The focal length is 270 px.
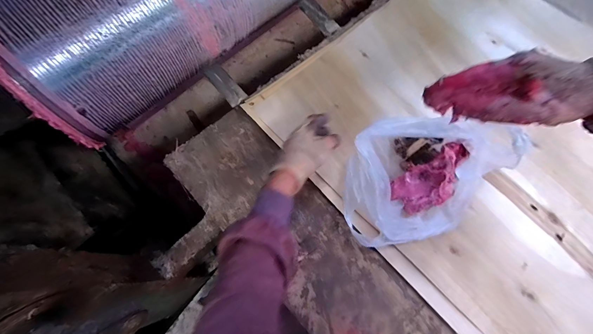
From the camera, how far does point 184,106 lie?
97.9 centimetres

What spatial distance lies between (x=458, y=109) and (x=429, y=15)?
0.530 metres

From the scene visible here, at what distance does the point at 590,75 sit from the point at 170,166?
1.966ft

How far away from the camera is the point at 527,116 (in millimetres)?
263

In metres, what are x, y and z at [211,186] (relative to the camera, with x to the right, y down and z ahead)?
(-0.166, 0.037, 0.532)

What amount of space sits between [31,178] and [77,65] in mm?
236

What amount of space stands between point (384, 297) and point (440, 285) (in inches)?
3.99

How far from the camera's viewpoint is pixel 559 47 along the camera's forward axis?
0.655 meters

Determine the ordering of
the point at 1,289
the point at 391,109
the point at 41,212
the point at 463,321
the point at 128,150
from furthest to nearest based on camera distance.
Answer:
the point at 128,150, the point at 391,109, the point at 463,321, the point at 41,212, the point at 1,289

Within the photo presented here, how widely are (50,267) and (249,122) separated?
0.391 m

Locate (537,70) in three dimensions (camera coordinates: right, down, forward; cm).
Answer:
(22.5, -9.0, 25.3)

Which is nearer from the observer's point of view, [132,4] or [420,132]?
[132,4]

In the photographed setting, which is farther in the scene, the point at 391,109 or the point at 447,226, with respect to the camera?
the point at 391,109

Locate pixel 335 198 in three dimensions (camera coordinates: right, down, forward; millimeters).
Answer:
(75, 61, 525)

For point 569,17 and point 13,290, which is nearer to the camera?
point 13,290

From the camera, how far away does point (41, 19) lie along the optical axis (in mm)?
301

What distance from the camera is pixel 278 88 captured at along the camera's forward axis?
1.970ft

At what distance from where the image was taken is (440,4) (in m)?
0.708

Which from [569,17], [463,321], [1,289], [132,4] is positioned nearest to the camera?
[1,289]

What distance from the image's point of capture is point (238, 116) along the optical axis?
59.1 centimetres

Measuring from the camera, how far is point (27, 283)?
0.261 metres

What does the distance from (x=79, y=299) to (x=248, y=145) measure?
13.88 inches

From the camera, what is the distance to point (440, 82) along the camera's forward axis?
314 millimetres
